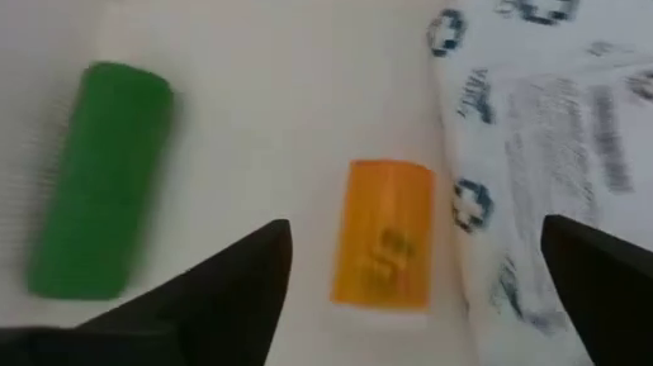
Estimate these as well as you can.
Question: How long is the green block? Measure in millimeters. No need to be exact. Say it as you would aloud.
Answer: One hundred fourteen millimetres

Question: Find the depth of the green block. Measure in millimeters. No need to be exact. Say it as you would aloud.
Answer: One hundred ninety-five millimetres

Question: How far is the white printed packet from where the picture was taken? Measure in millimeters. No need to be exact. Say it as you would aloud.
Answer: One hundred sixty-one millimetres

